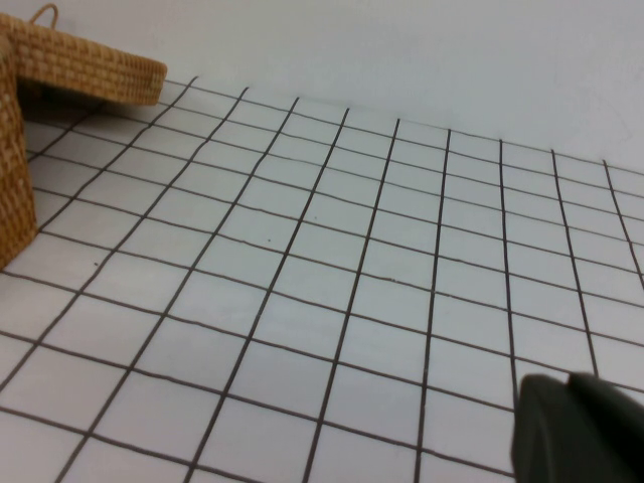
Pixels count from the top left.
What's the depth to the lid seen at (85, 65) in centimetres?
39.1 centimetres
So how far away from us is point (162, 203) in this picture in centimetres?
42.3 centimetres
how far away is point (66, 188) from the camera in this shot
(Unit: centimetres)
41.9 centimetres
Which is closer to the camera if you compare point (523, 317) and point (534, 82)?
Point (523, 317)
